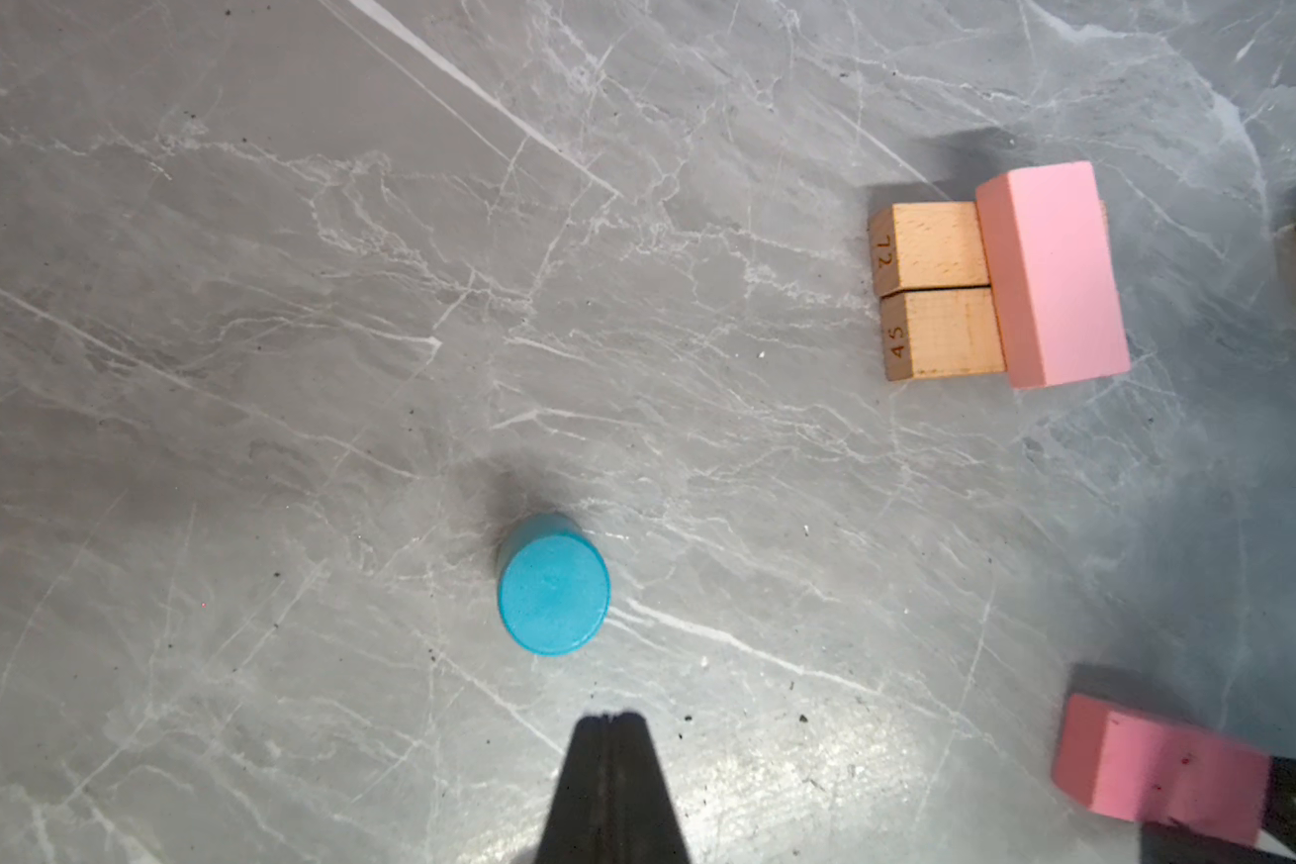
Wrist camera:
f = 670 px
Not the length, the width: how wide is the tan bars?
Answer: 3.4 centimetres
Which is farther out, the blue cylinder or the tan bars?
Answer: The tan bars
distance camera the worktop
Answer: 18.9 centimetres
